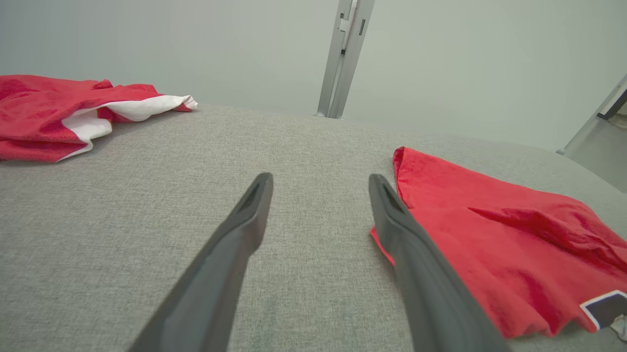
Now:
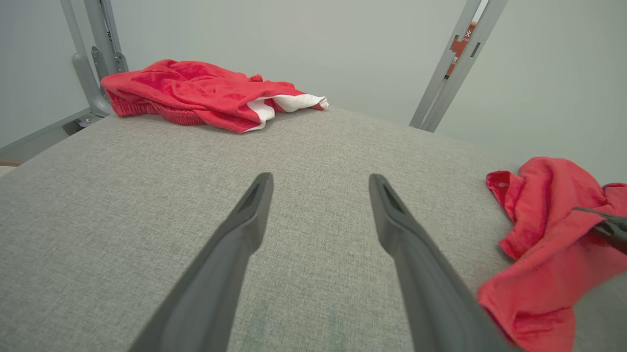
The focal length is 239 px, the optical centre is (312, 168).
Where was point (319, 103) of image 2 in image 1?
[184, 104]
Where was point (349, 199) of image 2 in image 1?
[199, 222]
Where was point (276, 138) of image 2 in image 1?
[110, 159]
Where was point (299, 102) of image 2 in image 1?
[147, 107]
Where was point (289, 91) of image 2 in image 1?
[132, 95]
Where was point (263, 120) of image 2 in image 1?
[87, 139]
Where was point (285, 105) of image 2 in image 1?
[127, 114]
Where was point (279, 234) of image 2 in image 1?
[83, 301]
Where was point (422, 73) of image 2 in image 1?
[317, 56]
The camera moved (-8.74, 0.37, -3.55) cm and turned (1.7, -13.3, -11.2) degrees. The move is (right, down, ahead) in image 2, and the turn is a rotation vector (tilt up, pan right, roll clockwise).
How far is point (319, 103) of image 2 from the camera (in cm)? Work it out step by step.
In image 1: (184, 104)
Lens distortion: small
Corrected for the turn = (184, 104) rotated by (-1.7, 13.3, 11.2) degrees = (261, 100)
Disparity in x = 261 - 319 = -58 px
Pixels from centre = 261 - 312 = -51 px
Depth = (focal length * move right - pixels from centre * move ahead) / disparity = (239 * (-8.74) - (-51) * (-3.55)) / (-58) = (-2088.86 - 181.05) / (-58) = -2269.91 / (-58) = 39.1 cm
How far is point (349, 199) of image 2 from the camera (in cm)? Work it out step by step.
In image 1: (199, 222)
Lens distortion: small
Corrected for the turn = (199, 222) rotated by (-1.7, 13.3, 11.2) degrees = (252, 209)
Disparity in x = 252 - 349 = -97 px
Pixels from centre = 252 - 312 = -60 px
Depth = (focal length * move right - pixels from centre * move ahead) / disparity = (239 * (-8.74) - (-60) * (-3.55)) / (-97) = (-2088.86 - 213) / (-97) = -2301.86 / (-97) = 23.7 cm
